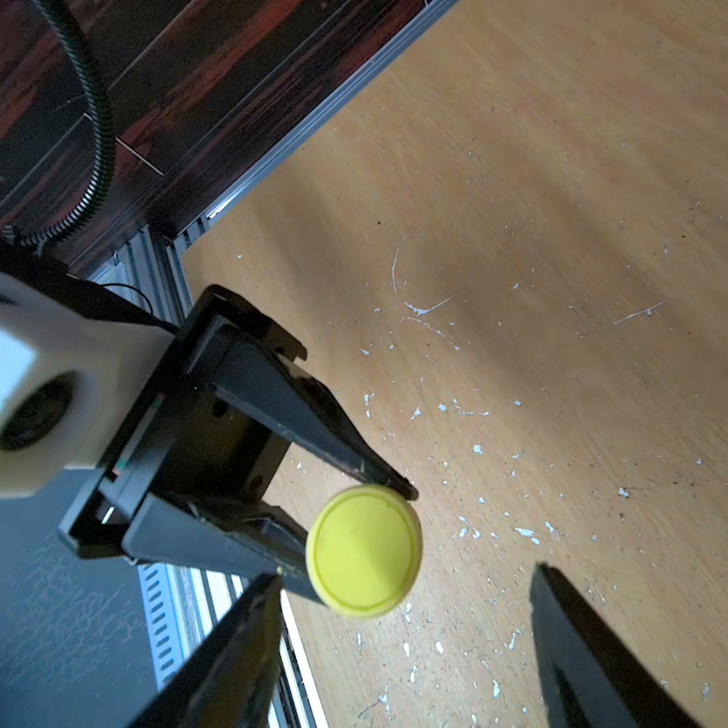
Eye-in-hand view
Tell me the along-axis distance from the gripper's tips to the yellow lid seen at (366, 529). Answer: 2.2 centimetres
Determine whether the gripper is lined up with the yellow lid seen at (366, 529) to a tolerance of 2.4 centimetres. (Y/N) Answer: Y
